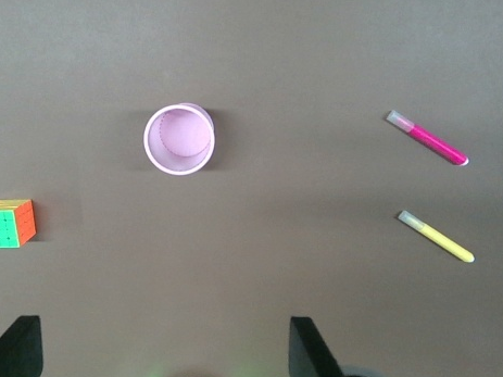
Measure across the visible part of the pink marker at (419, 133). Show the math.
Real size ~ 13.3 cm
Endpoints: (388, 114), (466, 163)
Size in pixels = sqrt((466 - 388)**2 + (163 - 114)**2) = 92 px
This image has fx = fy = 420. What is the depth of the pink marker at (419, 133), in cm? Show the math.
Distance from the camera = focal length * real size / size in pixels = 420 * 13.3 / 92 = 60.7 cm
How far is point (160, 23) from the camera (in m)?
0.59
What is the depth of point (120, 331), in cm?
72.4
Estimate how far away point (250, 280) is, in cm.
67.8
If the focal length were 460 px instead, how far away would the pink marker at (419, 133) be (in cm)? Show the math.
Distance from the camera = focal length * real size / size in pixels = 460 * 13.3 / 92 = 66.5 cm
